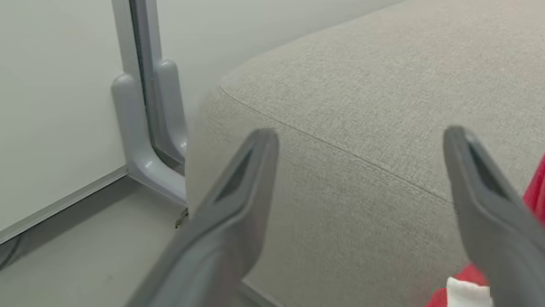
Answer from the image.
Does the surface at x=400, y=281 sit beyond the 76 cm mark from the camera? Yes or no?
No
Looking at this photo, what's the depth of the seat at x=383, y=69? Measure in cm. Round it.
48 cm
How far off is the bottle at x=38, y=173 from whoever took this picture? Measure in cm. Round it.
No bottle in view
